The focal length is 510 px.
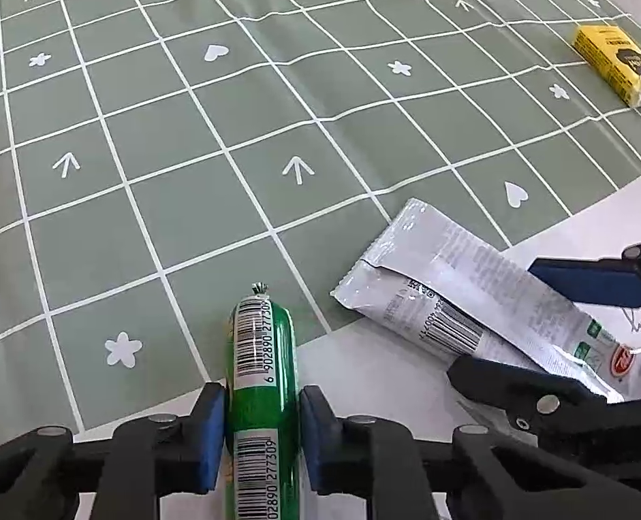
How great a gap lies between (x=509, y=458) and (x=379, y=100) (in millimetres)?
209

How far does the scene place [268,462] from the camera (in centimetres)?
13.1

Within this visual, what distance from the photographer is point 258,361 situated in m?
0.15

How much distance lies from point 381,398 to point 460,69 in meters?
0.21

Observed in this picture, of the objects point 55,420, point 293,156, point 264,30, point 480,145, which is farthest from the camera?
point 264,30

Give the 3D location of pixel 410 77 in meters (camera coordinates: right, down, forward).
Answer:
(0.053, -0.104, 0.275)

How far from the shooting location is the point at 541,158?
10.03 inches

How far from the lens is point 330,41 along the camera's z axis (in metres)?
0.28

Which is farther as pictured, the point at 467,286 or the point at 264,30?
the point at 264,30

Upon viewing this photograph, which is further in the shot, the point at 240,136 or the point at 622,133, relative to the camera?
the point at 622,133

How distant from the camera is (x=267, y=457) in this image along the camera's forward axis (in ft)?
0.43

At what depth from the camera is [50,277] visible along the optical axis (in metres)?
0.18

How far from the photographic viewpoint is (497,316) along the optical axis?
0.19 m

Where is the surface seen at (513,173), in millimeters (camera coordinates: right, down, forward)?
(99, -44, 245)

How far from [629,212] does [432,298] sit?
15.0 cm

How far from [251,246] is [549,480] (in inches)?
5.84

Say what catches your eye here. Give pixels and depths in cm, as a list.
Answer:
- green sausage stick (263, 368): 14.6 cm
- green checked tablecloth (197, 110): 24.0 cm

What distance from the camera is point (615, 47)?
12.26 inches
